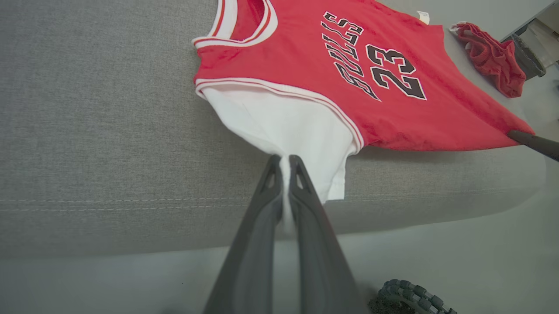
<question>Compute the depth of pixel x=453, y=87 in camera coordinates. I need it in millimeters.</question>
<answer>Looks like 316 mm.</answer>
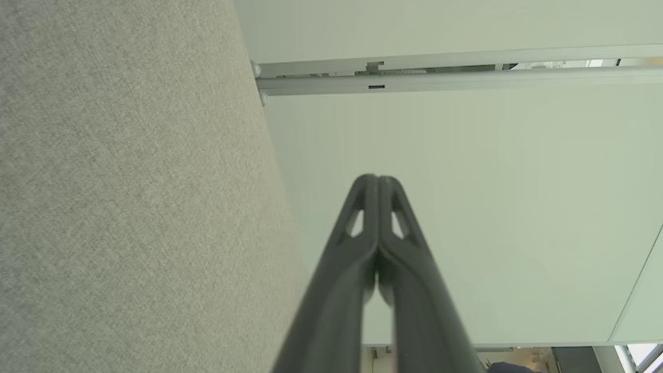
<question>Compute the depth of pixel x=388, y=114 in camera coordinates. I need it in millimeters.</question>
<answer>Looks like 835 mm.</answer>
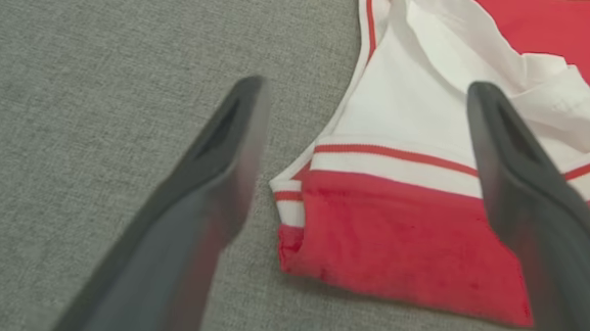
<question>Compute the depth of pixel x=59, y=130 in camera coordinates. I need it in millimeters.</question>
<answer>Looks like 190 mm.</answer>
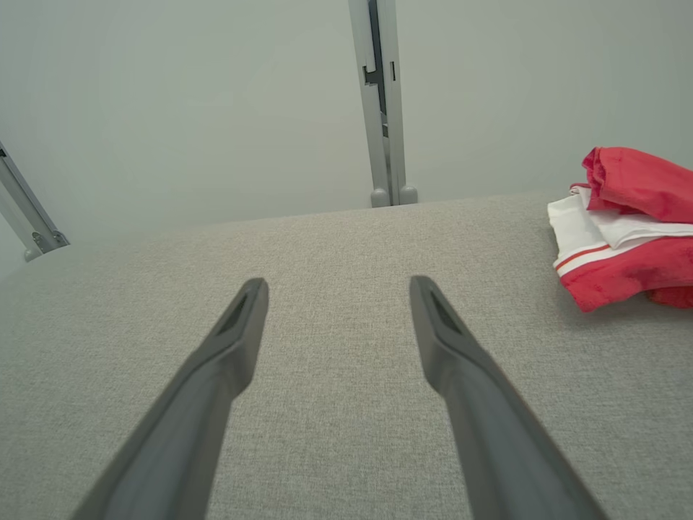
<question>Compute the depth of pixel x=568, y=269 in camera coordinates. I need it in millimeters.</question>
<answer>Looks like 263 mm.</answer>
